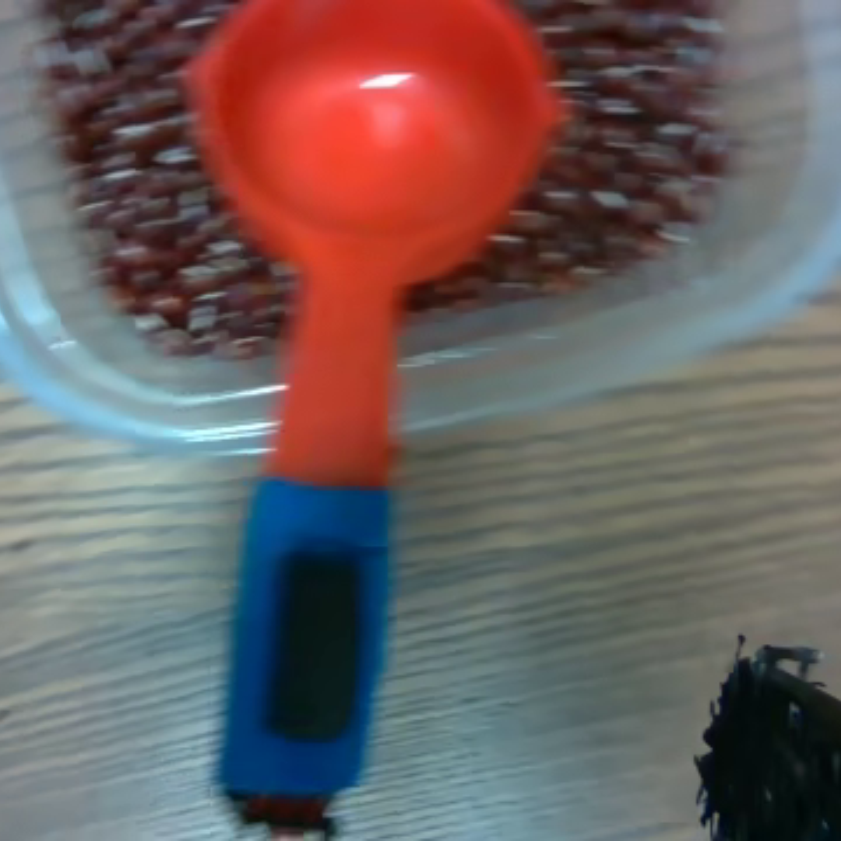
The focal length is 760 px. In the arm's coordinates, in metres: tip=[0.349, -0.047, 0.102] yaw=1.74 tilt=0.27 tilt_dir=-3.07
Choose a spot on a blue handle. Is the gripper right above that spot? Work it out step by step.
Blue handle: pixel (316, 564)
Going straight down, the gripper lands at: (350, 633)
Error right in the picture ≈ -0.006 m
Error up in the picture ≈ 0.009 m
Picture right, in the arm's axes = (cos(yaw), sin(yaw)) = (cos(1.74), sin(1.74)) = (-0.168, 0.986)
Picture up, in the arm's axes = (-sin(yaw), cos(yaw)) = (-0.986, -0.168)
Move = error right · picture right + error up · picture up = -0.006 · (-0.168, 0.986) + 0.009 · (-0.986, -0.168) = (-0.008, -0.007) m
Goal = tip + move = (0.349, -0.047) + (-0.008, -0.007) = (0.341, -0.054) m
Distance to move = √((-0.008)² + (-0.007)²) = 0.011 m
Lined up (within 0.02 m)? 0.011 < 0.02, so yes
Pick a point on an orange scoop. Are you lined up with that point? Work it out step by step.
Orange scoop: pixel (377, 108)
Going straight down, the gripper lands at: (350, 633)
Error right in the picture ≈ 0.006 m
Error up in the picture ≈ 0.089 m
Picture right, in the arm's axes = (cos(yaw), sin(yaw)) = (cos(1.74), sin(1.74)) = (-0.168, 0.986)
Picture up, in the arm's axes = (-sin(yaw), cos(yaw)) = (-0.986, -0.168)
Move = error right · picture right + error up · picture up = 0.006 · (-0.168, 0.986) + 0.089 · (-0.986, -0.168) = (-0.089, -0.009) m
Goal = tip + move = (0.349, -0.047) + (-0.089, -0.009) = (0.260, -0.056) m
Distance to move = √((-0.089)² + (-0.009)²) = 0.089 m
Lined up (within 0.02 m)? 0.089 ≥ 0.02, so no
